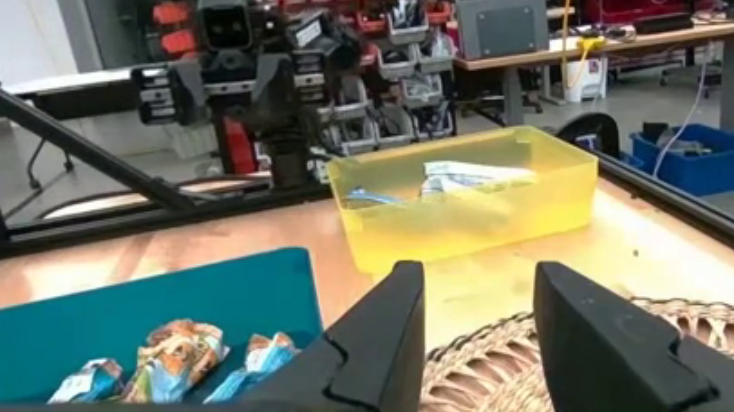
From the viewpoint of this photo, the point at (x=474, y=28) is 232.6 cm away.
The camera sees the point at (x=232, y=284) at a depth of 45.3 cm.
The Euclidean distance from the point at (x=519, y=400) to the point at (x=230, y=38) measures 41.9 cm.
Measured from the camera, the closer of the point at (x=230, y=38) and the point at (x=722, y=246) is the point at (x=722, y=246).
Straight-line distance, the point at (x=660, y=364) to the point at (x=248, y=311): 42.0 cm.
The photo places the point at (x=519, y=400) at a depth of 34.7 cm.
